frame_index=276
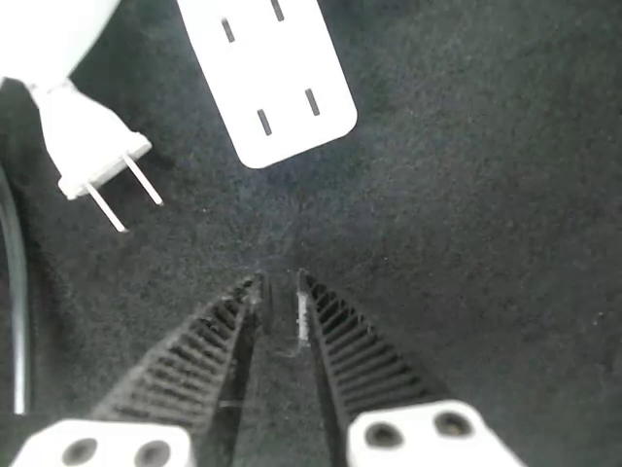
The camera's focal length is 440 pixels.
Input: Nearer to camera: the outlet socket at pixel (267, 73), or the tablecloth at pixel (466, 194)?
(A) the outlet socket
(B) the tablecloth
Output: A
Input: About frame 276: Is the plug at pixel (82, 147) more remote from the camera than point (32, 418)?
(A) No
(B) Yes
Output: A
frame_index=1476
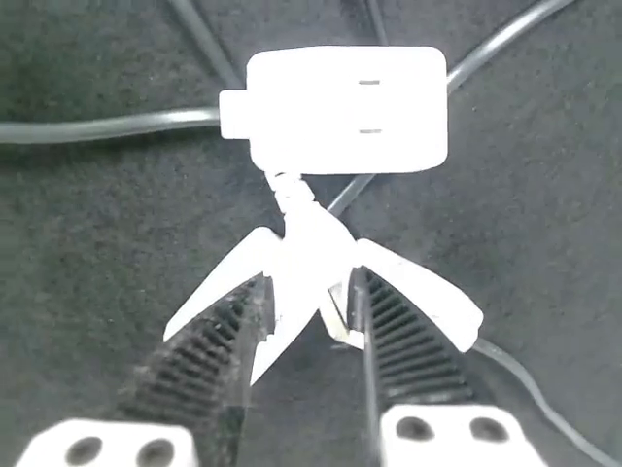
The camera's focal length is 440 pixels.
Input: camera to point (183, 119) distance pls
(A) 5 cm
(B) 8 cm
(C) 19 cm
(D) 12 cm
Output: D
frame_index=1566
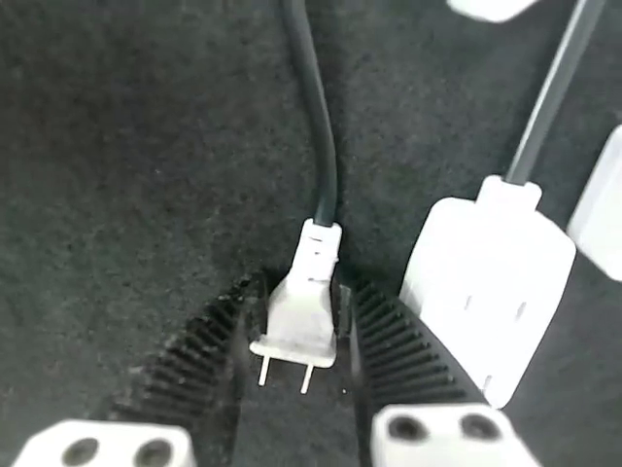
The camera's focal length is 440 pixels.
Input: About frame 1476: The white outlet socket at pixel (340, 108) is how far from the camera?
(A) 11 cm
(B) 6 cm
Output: A
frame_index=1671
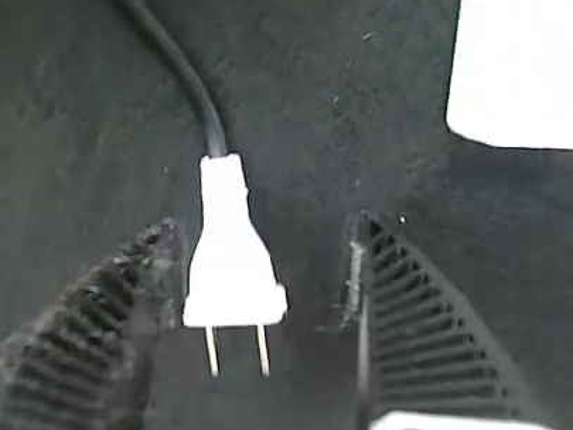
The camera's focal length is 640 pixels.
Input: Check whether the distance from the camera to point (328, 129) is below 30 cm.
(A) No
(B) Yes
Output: B
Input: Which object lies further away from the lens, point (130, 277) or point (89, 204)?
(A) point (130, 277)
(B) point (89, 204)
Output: B
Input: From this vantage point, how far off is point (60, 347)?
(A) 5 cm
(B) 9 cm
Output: B
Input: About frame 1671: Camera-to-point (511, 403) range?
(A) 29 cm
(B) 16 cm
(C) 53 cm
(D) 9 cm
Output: D
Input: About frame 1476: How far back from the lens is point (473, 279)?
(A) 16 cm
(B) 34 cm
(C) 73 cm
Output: A
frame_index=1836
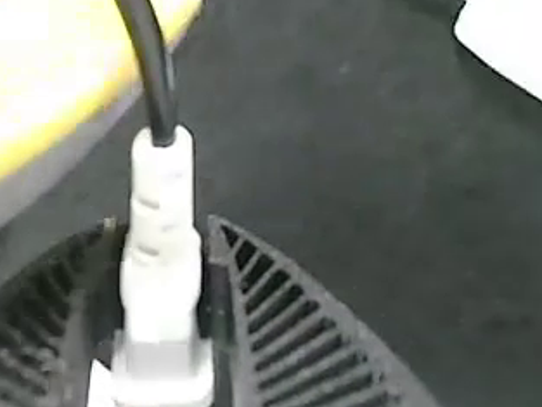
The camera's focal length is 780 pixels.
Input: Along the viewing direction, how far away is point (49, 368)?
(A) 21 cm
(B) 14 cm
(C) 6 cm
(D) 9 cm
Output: D
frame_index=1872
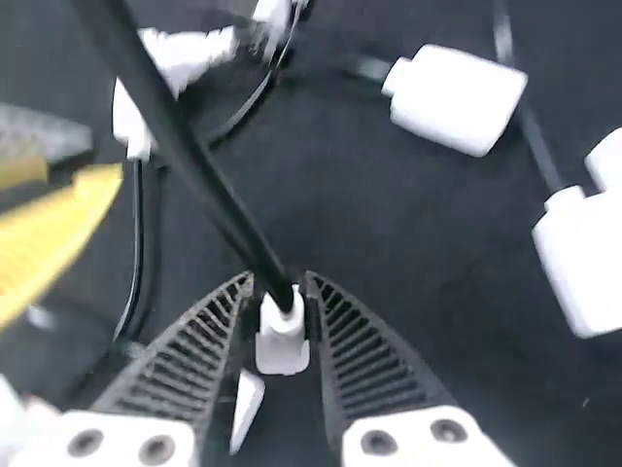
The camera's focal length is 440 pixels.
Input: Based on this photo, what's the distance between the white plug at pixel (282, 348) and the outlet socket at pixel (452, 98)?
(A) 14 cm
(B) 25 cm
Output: A
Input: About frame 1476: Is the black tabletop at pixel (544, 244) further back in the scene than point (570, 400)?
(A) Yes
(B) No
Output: B
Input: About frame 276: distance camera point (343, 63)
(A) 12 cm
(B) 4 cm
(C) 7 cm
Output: A
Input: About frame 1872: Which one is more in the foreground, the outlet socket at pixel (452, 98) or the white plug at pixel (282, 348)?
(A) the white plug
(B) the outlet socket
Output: A
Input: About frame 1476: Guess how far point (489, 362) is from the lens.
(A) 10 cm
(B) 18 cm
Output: B
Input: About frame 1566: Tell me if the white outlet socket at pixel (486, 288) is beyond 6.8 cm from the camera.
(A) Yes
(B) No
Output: A
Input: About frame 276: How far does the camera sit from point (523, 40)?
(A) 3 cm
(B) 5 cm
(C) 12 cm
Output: C
